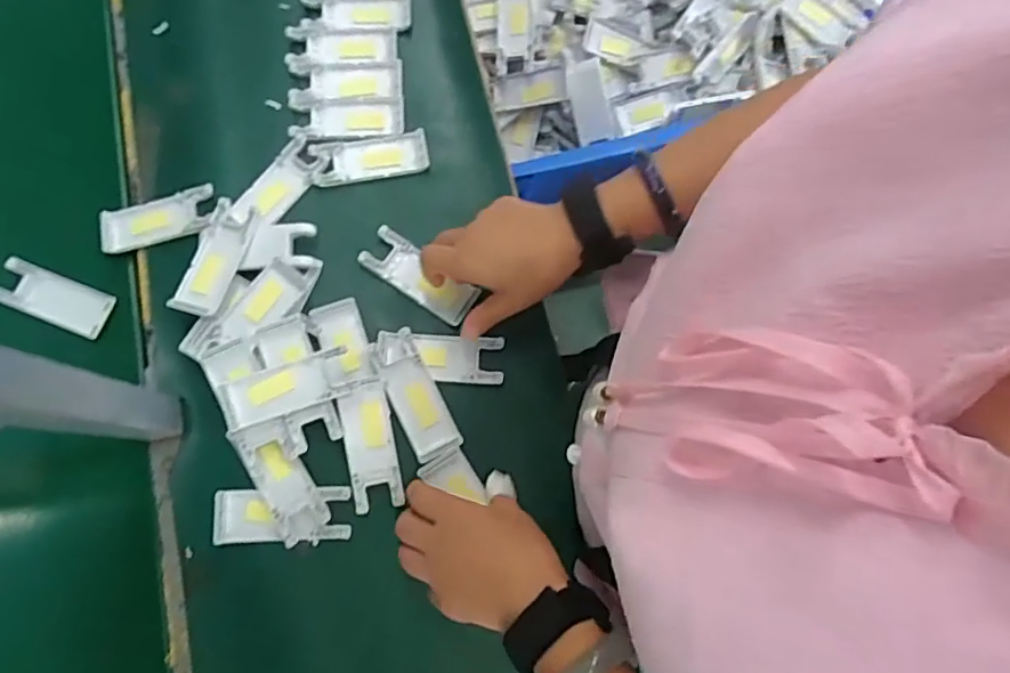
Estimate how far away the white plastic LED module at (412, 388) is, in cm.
52.2
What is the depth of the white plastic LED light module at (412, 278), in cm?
55.5
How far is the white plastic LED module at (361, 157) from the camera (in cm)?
58.6
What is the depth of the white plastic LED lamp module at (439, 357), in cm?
53.4
